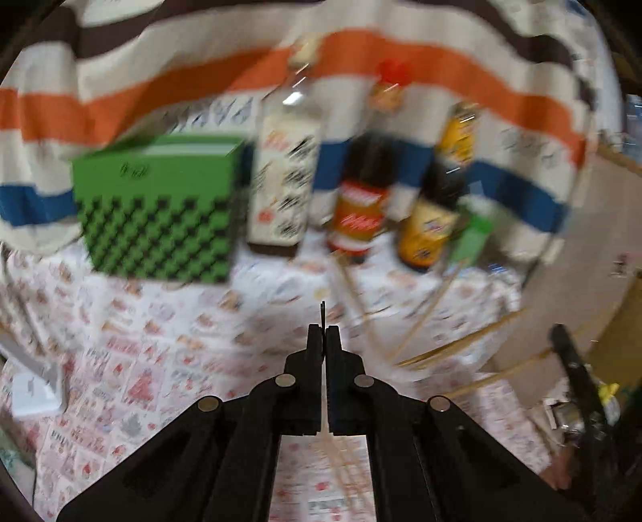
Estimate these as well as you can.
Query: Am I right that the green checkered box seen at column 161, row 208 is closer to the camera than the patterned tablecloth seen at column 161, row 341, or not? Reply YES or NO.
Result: YES.
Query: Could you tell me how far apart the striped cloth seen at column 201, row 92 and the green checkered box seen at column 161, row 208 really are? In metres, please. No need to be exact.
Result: Somewhere around 0.17 metres.
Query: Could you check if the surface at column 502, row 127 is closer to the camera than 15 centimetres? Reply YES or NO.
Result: NO.
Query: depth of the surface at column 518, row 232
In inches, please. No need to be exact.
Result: 11 inches or so.
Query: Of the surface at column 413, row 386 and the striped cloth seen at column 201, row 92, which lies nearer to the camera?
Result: Going with the striped cloth seen at column 201, row 92.
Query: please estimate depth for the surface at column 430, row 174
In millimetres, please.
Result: About 272 millimetres from the camera.
